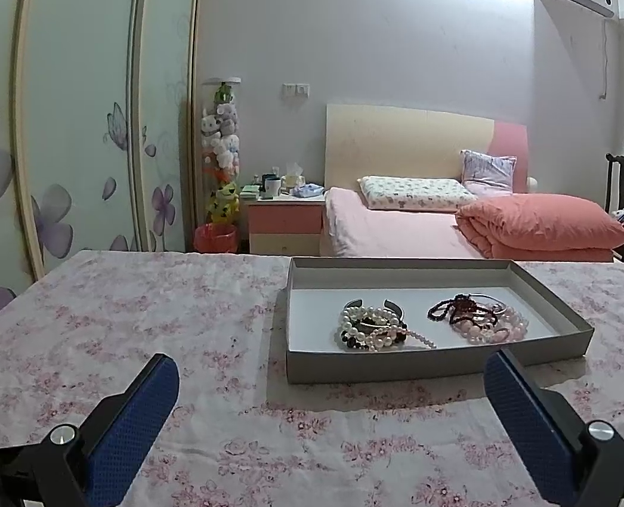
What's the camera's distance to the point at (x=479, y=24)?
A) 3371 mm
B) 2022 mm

B) 2022 mm

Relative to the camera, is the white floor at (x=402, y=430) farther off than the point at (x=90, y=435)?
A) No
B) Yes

B) Yes

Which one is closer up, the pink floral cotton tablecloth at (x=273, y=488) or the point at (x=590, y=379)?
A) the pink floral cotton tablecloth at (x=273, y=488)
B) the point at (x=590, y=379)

A) the pink floral cotton tablecloth at (x=273, y=488)

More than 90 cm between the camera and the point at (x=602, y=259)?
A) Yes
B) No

A) Yes

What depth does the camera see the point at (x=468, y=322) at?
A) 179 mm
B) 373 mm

B) 373 mm

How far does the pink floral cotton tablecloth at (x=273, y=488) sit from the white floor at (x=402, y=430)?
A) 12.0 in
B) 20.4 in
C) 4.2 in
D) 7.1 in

C) 4.2 in

